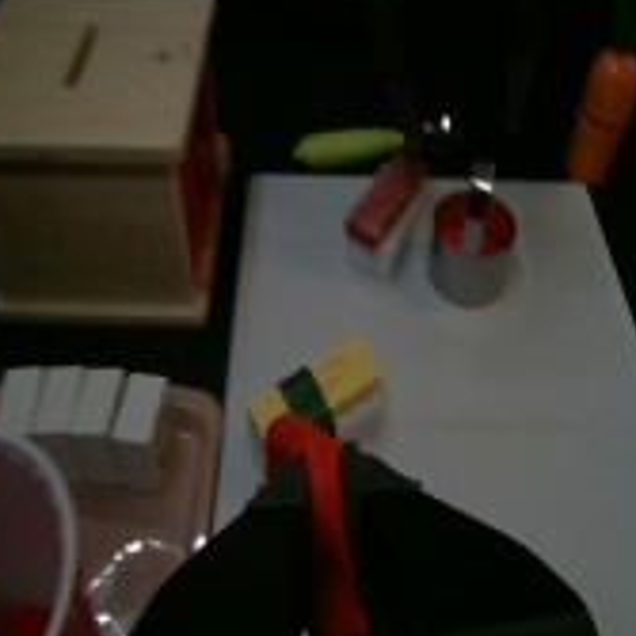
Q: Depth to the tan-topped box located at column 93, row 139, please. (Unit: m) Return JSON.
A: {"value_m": 0.331}
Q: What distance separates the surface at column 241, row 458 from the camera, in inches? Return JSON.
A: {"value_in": 13.7}
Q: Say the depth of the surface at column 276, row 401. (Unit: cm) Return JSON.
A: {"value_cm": 32.0}
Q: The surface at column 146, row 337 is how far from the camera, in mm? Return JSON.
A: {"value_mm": 397}
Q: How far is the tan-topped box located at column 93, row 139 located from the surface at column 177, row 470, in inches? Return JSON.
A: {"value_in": 5.7}
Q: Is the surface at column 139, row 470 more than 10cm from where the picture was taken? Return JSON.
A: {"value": true}
